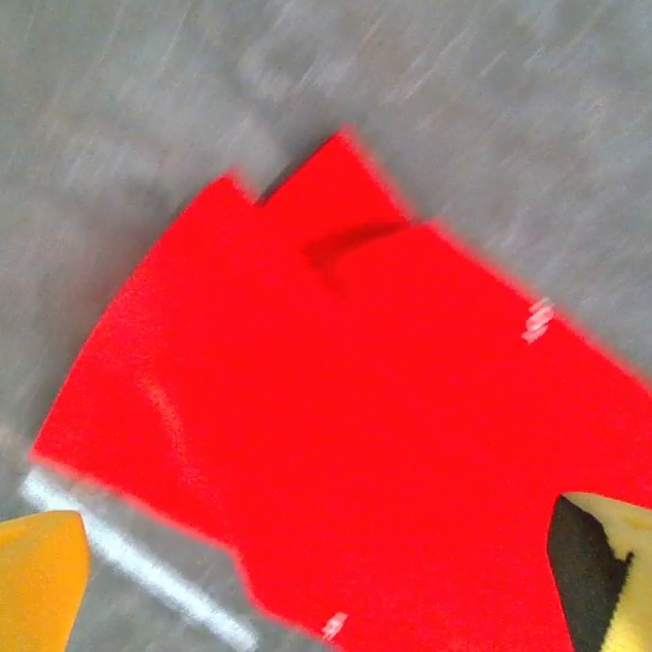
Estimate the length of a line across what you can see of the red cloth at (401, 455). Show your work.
Physical size ≈ 18.4 cm
Edges: (272, 611), (535, 297)
Size in pixels = √((535 - 272)² + (611 - 297)²) = 410 px
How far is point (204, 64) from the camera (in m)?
0.20
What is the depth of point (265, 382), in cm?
21.7
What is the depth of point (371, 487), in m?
0.24
